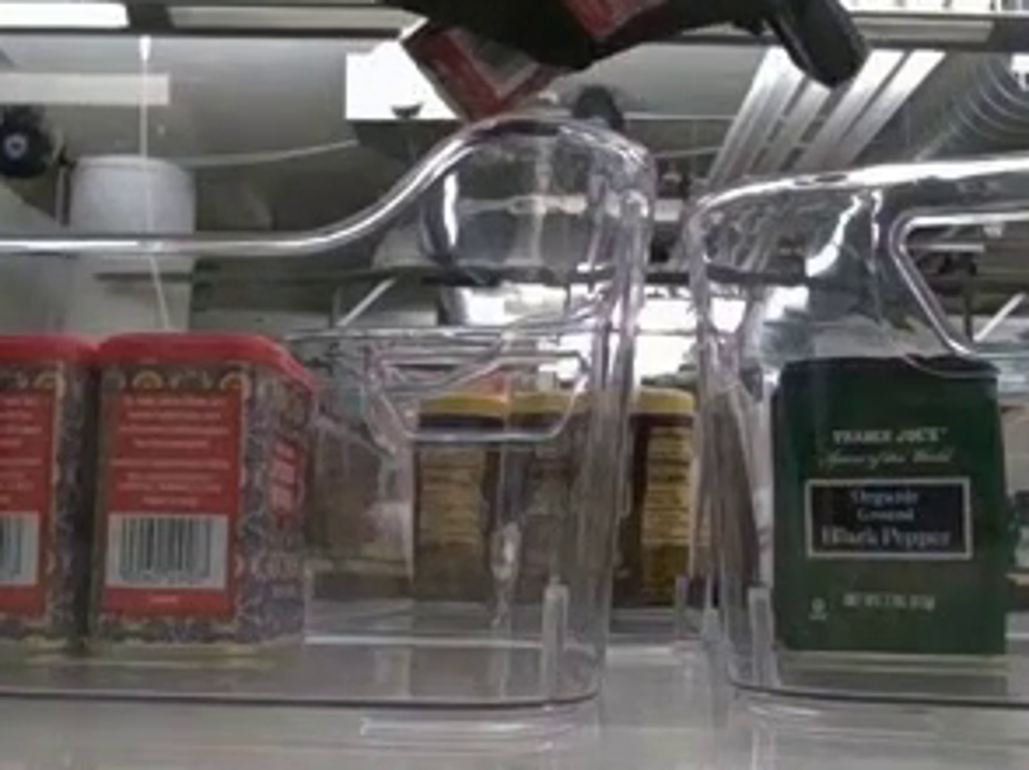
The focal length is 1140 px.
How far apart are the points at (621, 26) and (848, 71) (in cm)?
8.7
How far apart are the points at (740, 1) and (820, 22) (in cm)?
3.1
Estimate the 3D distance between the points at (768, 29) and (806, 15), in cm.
5.7
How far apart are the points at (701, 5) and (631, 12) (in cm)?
3.3
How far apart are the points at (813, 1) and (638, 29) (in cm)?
6.4
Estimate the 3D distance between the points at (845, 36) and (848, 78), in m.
0.016
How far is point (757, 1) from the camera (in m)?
0.429
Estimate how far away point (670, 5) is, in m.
0.422
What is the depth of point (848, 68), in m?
0.426
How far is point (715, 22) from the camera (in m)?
0.422
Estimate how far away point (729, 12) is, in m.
0.419
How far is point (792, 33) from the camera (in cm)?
42.0
